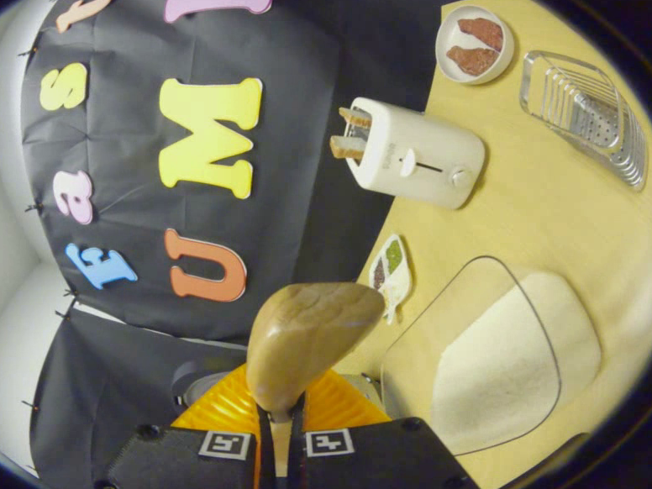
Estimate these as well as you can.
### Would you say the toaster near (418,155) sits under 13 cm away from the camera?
No.

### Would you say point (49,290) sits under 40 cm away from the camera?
No.

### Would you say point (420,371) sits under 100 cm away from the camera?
Yes.

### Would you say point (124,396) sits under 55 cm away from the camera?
No.

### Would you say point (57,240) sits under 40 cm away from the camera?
No.

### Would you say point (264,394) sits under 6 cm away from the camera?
No.

